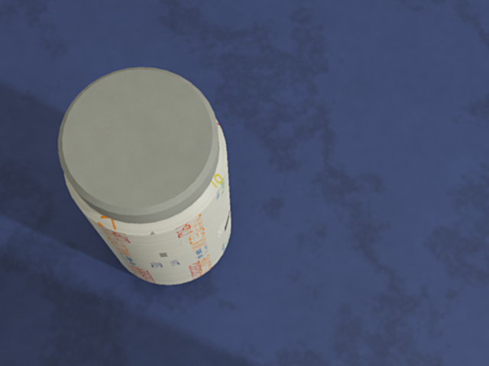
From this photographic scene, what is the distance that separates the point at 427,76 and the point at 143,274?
0.632 feet

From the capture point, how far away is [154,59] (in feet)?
1.302

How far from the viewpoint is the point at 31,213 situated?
367mm

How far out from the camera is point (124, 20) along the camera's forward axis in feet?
1.328

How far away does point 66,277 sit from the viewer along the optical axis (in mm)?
356

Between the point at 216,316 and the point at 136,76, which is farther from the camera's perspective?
the point at 216,316

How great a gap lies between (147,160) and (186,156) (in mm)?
14

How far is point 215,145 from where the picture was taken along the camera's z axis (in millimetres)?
248

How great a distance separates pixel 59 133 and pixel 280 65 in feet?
0.579

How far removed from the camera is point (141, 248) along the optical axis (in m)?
0.276

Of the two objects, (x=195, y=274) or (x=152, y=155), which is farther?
(x=195, y=274)

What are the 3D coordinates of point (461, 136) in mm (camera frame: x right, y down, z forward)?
(118, -26, 382)

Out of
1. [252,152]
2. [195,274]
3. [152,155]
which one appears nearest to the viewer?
[152,155]

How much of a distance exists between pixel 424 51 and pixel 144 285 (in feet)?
0.669

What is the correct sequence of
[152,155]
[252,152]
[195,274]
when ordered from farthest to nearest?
[252,152] > [195,274] > [152,155]

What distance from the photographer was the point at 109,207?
24.0 cm

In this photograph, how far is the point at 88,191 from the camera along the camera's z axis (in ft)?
0.792

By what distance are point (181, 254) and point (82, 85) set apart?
143mm

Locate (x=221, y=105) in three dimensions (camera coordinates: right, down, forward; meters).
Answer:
(-0.013, -0.043, 0.388)

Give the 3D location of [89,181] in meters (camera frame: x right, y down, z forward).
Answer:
(-0.054, 0.000, 0.242)

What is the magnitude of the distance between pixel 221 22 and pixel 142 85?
16.2cm

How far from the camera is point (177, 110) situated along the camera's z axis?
251mm
